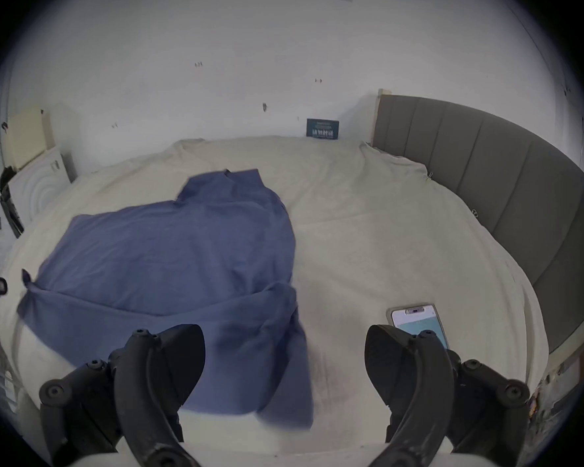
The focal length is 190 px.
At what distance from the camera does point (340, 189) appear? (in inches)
15.9

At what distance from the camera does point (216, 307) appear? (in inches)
7.3

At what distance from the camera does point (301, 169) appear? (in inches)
19.8

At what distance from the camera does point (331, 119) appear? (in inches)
34.9

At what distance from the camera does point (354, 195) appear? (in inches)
15.3

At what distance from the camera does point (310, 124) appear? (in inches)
35.3

